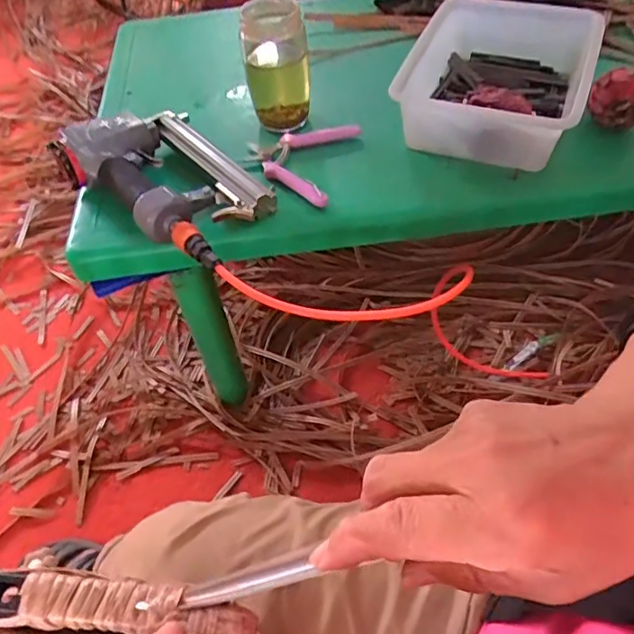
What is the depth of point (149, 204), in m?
0.592
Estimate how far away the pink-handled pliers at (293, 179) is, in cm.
67.0
